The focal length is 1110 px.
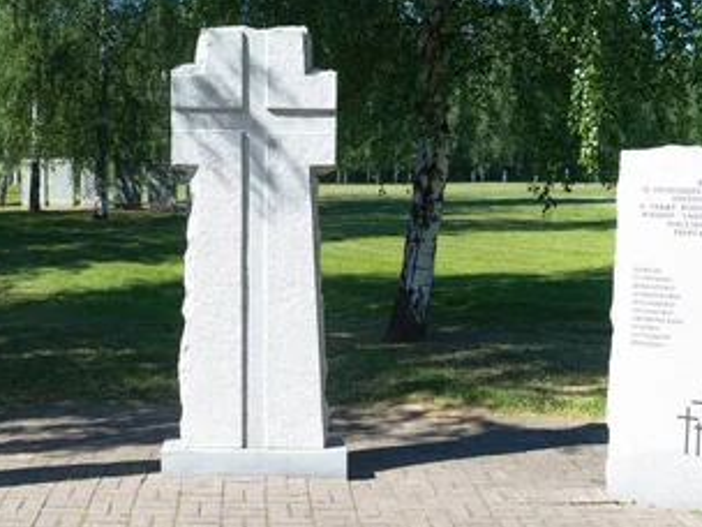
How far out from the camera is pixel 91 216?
36455mm

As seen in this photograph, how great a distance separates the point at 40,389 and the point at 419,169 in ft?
16.8

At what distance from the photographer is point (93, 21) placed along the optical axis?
32.0 meters

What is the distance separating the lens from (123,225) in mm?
32384

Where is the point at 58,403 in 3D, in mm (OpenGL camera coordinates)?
(-2605, -1250, -9689)

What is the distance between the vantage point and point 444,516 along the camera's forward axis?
6.70 meters

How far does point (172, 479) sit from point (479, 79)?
7.64m

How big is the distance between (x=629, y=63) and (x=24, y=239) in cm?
1934

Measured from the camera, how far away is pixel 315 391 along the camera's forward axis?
7372mm

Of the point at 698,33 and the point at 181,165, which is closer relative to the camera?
the point at 181,165

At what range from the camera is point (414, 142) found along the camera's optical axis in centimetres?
1350

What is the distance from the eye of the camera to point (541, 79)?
41.8 feet

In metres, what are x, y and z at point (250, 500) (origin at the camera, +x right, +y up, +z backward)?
(-0.63, -1.47, -6.86)

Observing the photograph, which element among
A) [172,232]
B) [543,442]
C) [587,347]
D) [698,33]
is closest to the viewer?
[543,442]

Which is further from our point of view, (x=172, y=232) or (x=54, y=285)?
(x=172, y=232)

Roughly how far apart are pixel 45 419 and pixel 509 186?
70.0 meters

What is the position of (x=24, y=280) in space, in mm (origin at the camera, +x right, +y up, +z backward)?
(-5641, -301, -18688)

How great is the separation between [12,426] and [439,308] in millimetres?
8990

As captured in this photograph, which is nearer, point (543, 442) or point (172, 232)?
point (543, 442)

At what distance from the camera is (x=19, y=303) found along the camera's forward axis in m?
16.0

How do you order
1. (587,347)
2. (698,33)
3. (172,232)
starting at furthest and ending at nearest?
(172,232), (587,347), (698,33)

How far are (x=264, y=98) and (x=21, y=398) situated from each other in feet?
13.8

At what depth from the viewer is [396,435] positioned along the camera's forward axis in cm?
885
